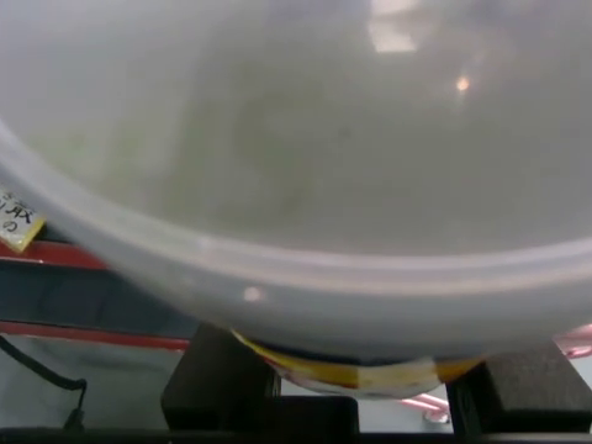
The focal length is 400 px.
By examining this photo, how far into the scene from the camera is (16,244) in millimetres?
643

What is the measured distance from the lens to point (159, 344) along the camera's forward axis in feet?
3.278

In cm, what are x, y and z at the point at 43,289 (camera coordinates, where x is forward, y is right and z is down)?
(102.0, -61.0, 16.4)

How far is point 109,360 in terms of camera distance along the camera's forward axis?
1034 millimetres

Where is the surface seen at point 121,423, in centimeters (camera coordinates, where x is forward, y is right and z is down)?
(99.7, -41.7, 48.5)

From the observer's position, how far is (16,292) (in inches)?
39.95

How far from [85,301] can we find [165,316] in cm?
19.9

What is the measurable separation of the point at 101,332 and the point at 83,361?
0.365 ft

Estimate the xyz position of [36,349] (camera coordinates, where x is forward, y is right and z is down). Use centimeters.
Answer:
(103.4, -63.6, 31.4)

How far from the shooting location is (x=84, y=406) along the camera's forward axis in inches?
39.22

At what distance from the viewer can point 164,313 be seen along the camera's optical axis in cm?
100.5

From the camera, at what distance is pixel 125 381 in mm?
1018

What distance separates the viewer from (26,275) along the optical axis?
40.63 inches

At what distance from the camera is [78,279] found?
103.3 centimetres
